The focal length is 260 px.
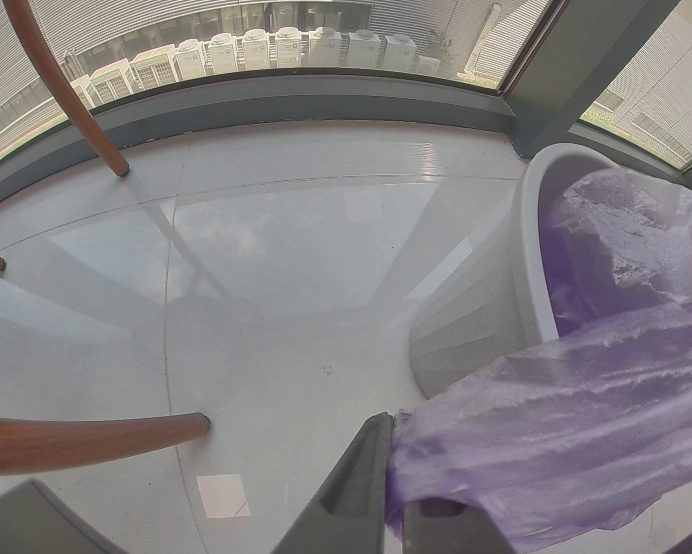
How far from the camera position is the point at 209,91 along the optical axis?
0.372m

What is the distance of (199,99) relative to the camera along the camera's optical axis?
0.363 metres

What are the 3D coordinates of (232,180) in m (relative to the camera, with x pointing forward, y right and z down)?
(0.369, -0.171, -0.142)

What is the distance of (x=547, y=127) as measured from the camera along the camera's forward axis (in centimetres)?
35.8

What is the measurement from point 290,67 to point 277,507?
65.3cm

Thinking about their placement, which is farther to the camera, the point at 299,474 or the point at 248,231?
the point at 248,231

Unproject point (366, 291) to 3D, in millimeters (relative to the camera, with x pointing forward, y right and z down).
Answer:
(329, 25, 18)

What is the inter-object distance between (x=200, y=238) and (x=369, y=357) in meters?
0.268

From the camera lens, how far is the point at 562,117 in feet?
1.083

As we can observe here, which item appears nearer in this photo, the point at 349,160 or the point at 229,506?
the point at 229,506

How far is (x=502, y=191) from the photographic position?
0.423 meters

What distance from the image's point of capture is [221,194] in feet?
1.179

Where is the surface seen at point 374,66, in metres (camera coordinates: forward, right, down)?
(0.415, 0.041, -0.398)

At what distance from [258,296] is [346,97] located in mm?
349

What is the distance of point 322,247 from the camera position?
345 mm

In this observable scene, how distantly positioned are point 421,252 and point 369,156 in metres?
0.187

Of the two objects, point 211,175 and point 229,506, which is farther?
point 211,175

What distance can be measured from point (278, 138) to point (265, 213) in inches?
5.95

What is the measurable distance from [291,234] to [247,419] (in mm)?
231

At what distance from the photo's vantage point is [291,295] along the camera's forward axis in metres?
0.319

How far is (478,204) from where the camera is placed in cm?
40.3
